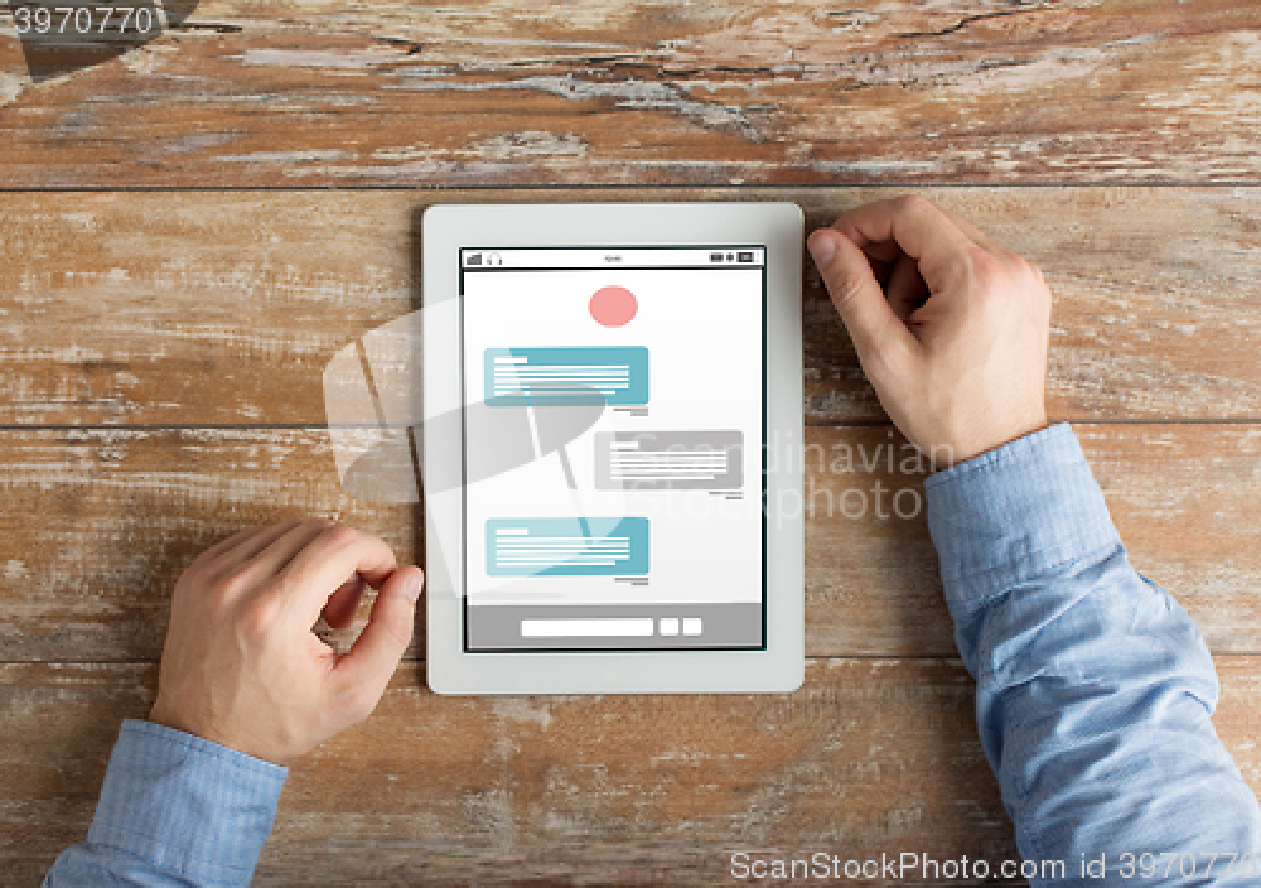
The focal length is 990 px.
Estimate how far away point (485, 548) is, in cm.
49.8
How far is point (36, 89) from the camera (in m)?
0.504
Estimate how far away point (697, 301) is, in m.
0.496
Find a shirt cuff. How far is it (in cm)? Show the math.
Location: (1015, 515)
Edges: (939, 558), (1090, 475)
Size in pixels = √((1090 - 939)² + (558 - 475)²) = 172 px
Actual size ≈ 8.2 cm
Depth = focal length × actual size / size in pixels = 990 × 8.2 / 172 = 47.2 cm
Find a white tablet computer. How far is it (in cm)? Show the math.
Location: (614, 447)
Edges: (614, 205), (614, 689)
Size in pixels = 689 - 205 = 484 px
Actual size ≈ 24.5 cm
Depth = focal length × actual size / size in pixels = 990 × 24.5 / 484 = 50.1 cm
